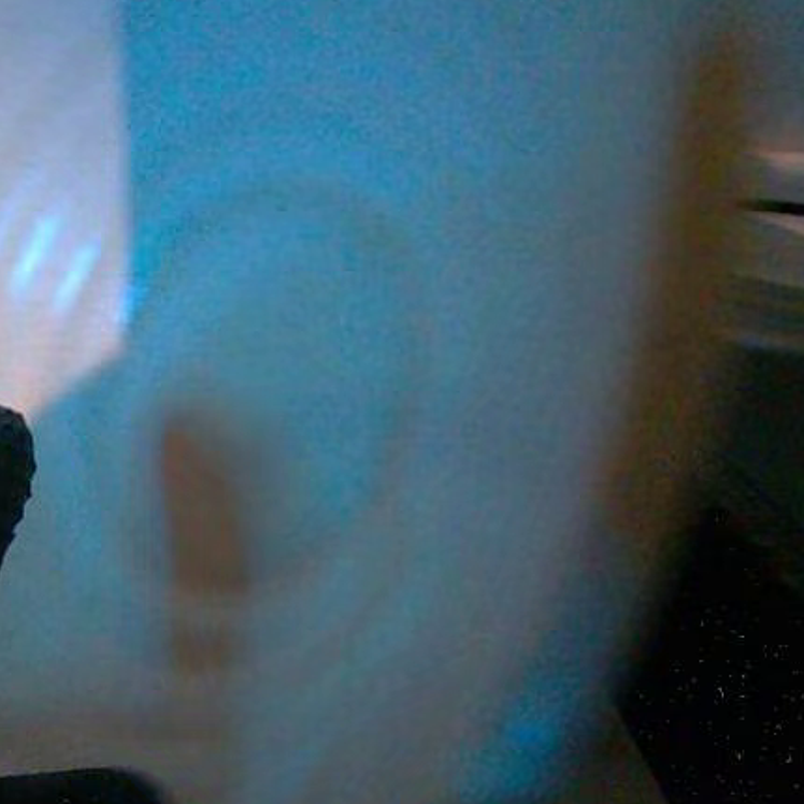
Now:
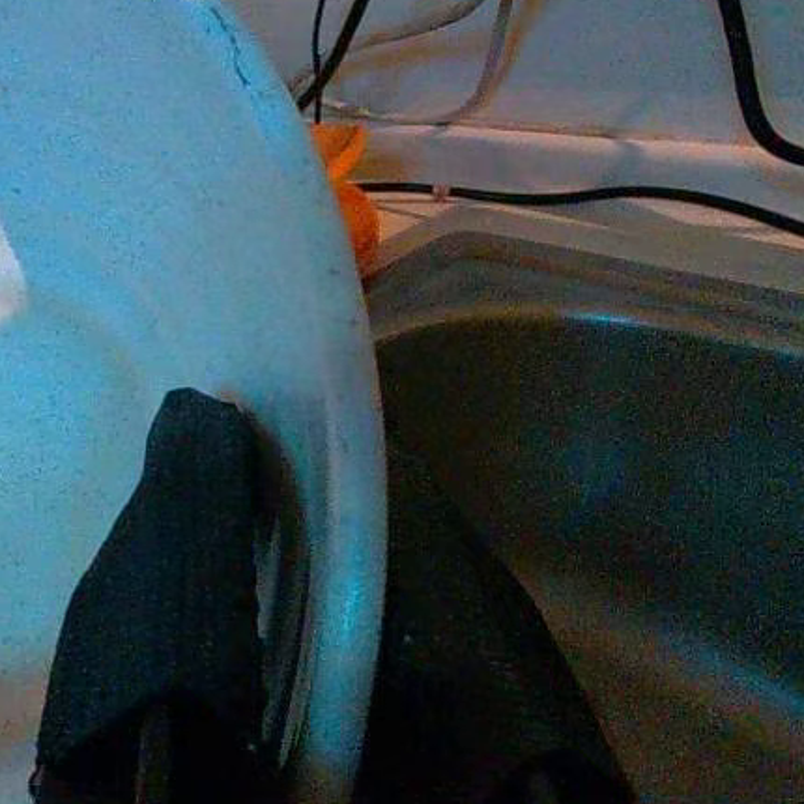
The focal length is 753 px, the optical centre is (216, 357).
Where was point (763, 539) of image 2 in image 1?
out of view
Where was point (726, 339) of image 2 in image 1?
out of view
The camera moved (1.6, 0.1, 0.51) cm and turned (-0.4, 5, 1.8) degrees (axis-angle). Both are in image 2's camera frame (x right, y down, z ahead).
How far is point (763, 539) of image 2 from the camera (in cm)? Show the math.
Match in image 1: out of view, so can't triangulate
Depth: about 30.2 cm
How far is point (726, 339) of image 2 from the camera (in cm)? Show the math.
Match in image 1: out of view, so can't triangulate
Depth: about 28.6 cm
